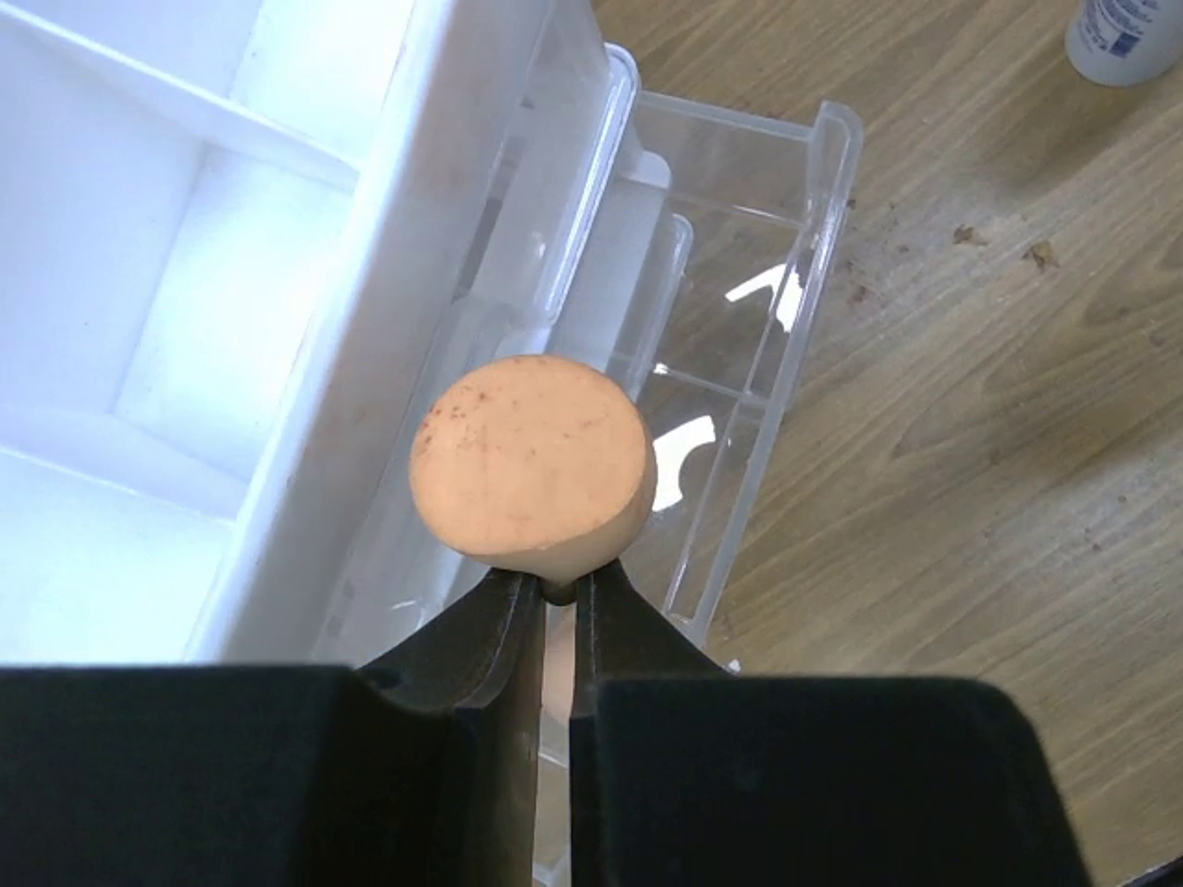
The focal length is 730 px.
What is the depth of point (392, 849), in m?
0.040
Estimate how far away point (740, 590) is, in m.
0.317
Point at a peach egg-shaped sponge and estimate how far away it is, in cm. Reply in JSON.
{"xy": [531, 453], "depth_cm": 10.9}
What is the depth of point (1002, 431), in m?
0.294
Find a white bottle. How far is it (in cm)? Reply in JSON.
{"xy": [1122, 41], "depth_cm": 26.6}
